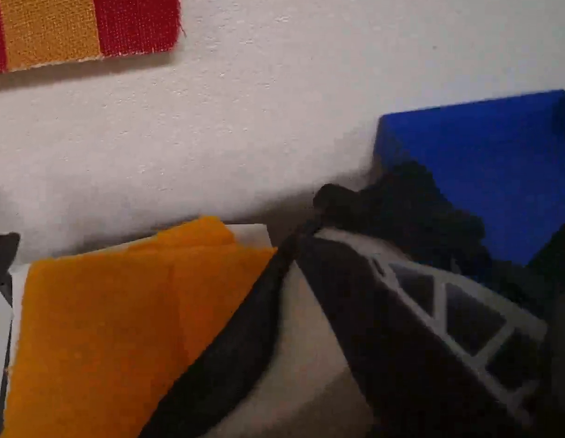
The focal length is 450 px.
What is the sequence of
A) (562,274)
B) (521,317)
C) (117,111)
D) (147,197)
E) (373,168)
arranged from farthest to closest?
(373,168) → (147,197) → (117,111) → (562,274) → (521,317)

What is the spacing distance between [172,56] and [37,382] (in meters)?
0.190

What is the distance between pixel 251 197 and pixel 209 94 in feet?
0.368

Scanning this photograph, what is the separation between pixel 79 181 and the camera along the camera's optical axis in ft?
1.009

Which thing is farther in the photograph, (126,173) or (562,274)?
(126,173)

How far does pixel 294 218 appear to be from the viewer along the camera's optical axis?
1.362 ft

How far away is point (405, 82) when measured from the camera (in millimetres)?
334

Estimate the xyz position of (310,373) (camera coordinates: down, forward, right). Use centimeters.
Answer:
(6.8, 21.5, 1.3)

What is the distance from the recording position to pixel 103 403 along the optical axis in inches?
7.59

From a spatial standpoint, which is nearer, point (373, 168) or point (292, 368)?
point (292, 368)

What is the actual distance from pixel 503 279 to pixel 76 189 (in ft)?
0.871

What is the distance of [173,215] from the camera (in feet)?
1.201

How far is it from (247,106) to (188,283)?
126 millimetres

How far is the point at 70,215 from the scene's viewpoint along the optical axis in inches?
13.05

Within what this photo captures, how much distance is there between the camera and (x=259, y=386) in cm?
20.8

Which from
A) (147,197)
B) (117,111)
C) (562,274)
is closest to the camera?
(562,274)

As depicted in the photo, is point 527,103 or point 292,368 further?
point 527,103

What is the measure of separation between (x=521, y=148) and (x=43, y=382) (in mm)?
369

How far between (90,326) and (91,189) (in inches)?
5.32

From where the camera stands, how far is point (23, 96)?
24.2 centimetres

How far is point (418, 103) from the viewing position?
0.356 metres

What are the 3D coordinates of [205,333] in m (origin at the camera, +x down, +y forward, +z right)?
(0.058, 0.233, -0.036)

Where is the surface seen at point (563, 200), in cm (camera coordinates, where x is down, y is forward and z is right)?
(-0.9, 34.3, 20.1)
